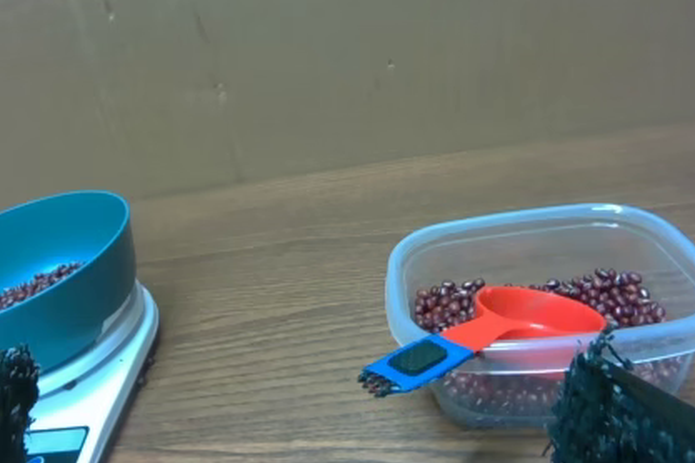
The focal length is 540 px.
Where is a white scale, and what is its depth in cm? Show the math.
Pixel: (90, 388)
Opposite edges: (55, 370), (128, 407)
Span in pixels = sqrt((128 - 55)^2 + (407 - 370)^2) = 82 px
Physical span: about 5.3 cm
Distance from the camera = focal length * physical span / span in pixels = 540 * 5.3 / 82 = 34.9 cm
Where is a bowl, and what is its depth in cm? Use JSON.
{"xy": [67, 227], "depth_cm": 44.5}
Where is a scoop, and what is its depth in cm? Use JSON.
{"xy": [519, 313], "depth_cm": 28.1}
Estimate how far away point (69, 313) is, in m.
0.327
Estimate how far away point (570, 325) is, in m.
0.268
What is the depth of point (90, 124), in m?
0.654
